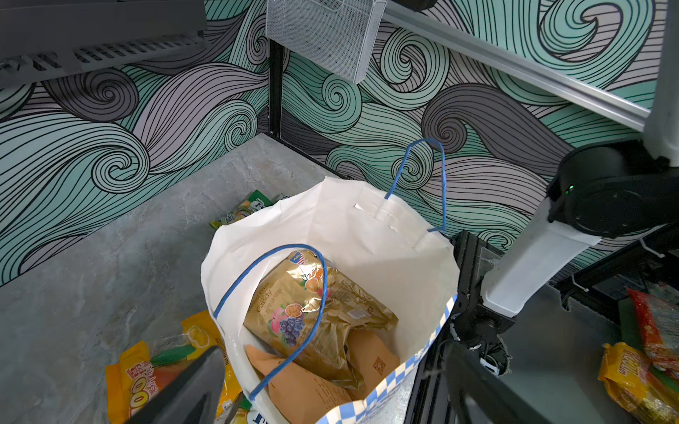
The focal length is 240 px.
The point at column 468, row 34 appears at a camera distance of 48.4 cm.
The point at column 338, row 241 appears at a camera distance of 46.0 cm.
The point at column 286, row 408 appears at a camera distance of 29.0 cm.
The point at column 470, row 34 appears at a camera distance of 48.6 cm.
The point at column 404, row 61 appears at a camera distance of 58.4 cm.
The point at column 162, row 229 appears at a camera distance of 54.4 cm.
